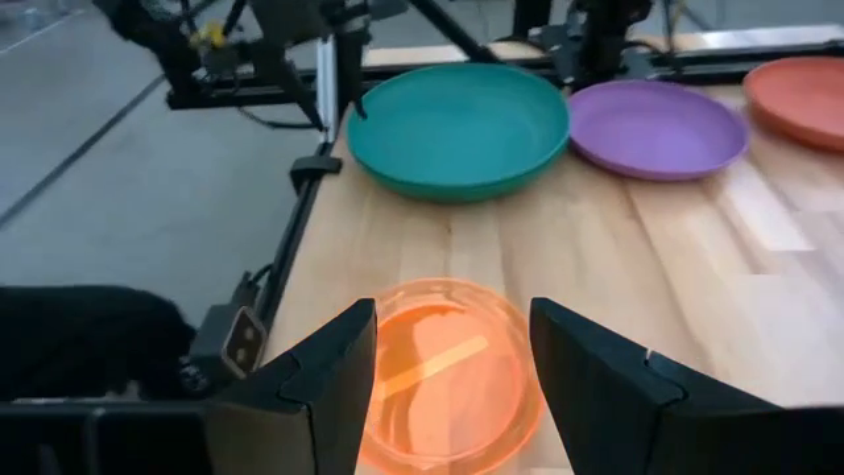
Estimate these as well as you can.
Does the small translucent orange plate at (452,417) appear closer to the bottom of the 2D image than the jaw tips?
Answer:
yes
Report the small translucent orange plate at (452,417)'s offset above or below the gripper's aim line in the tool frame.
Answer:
0.164 m down
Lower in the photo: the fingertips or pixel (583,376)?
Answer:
pixel (583,376)
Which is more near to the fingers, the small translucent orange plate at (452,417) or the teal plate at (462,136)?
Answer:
the small translucent orange plate
